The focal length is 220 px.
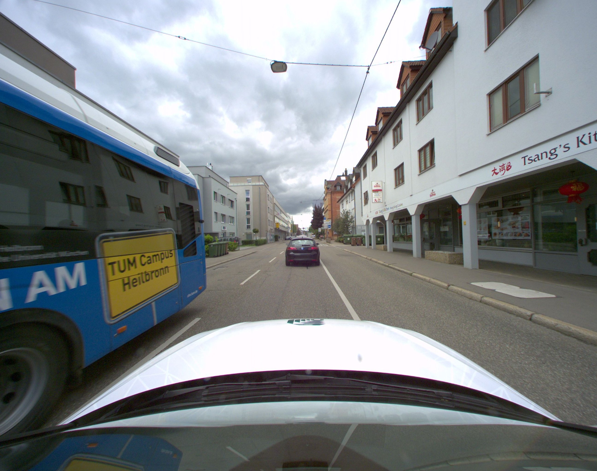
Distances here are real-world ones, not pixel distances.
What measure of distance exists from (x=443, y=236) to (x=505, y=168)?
8.30m

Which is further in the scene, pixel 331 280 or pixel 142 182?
pixel 331 280

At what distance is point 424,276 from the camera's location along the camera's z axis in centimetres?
744

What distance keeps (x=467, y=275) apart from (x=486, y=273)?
90 cm

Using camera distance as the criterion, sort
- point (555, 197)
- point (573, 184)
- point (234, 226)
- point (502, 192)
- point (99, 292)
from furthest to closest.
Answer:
point (234, 226), point (502, 192), point (555, 197), point (573, 184), point (99, 292)

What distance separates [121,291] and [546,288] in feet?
27.9

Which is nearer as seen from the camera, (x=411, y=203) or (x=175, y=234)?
(x=175, y=234)

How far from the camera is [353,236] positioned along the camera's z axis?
108 feet

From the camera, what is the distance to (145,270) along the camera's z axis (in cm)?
315

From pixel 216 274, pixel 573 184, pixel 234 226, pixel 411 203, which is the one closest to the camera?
pixel 216 274

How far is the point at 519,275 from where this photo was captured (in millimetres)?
7016

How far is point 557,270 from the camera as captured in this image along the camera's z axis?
7.63 meters

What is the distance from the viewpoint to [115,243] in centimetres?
267

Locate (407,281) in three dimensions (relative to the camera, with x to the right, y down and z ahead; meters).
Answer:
(3.39, 1.51, 7.24)

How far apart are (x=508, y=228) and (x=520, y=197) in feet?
7.40

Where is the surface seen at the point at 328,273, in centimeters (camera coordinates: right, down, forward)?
(103, 153, 889)

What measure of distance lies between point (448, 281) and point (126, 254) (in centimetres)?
749

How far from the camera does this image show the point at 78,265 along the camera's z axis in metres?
2.21

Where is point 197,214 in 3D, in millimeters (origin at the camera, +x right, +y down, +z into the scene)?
(-2355, -445, 5021)

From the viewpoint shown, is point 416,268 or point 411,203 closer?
point 416,268

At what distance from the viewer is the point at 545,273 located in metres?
7.17

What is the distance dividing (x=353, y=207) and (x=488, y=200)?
982 inches

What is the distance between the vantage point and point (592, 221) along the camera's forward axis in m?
27.9
